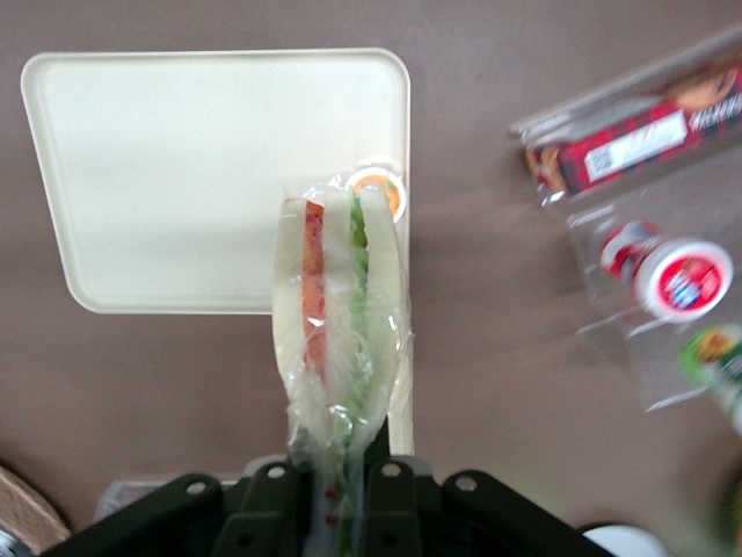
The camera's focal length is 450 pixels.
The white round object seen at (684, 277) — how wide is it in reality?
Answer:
Around 61 mm.
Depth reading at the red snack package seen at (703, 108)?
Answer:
Around 323 mm.
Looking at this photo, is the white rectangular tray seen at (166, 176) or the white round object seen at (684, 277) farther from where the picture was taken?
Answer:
The white rectangular tray.
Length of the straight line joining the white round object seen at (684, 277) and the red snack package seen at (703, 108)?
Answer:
Around 129 mm.
